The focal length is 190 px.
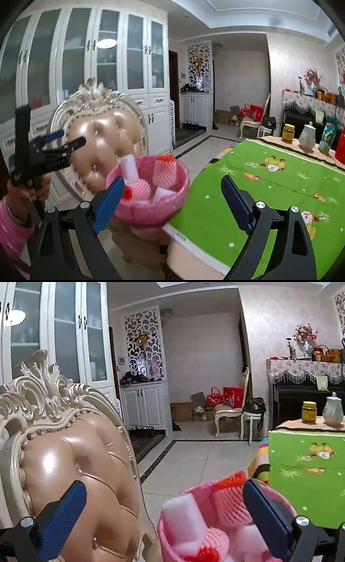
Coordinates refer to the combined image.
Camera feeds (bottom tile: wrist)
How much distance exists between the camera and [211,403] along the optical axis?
3850 mm

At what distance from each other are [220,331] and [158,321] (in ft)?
4.629

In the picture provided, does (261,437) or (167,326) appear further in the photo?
(167,326)

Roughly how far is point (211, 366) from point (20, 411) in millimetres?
4104

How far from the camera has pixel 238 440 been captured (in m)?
2.816

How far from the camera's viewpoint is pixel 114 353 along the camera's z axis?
3.205 meters

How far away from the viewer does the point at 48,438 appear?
0.850 ft

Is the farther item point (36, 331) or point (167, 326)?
point (167, 326)

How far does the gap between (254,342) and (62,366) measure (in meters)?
2.626

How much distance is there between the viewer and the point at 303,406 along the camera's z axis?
834 millimetres

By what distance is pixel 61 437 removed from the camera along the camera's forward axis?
11.34 inches

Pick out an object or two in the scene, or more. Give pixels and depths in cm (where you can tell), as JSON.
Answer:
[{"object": "ornate chair", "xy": [58, 481], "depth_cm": 22.3}, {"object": "green-clothed worktop", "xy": [343, 490]}]

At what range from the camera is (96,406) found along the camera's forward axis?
516 mm

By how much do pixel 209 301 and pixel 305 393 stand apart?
236.6cm

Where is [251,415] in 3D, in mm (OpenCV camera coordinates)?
(1110, -98, 2492)

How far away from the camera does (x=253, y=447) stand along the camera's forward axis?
2.464 metres

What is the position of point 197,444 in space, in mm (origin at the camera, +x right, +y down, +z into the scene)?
(377, 338, 2870)

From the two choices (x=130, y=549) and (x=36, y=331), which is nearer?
(x=130, y=549)
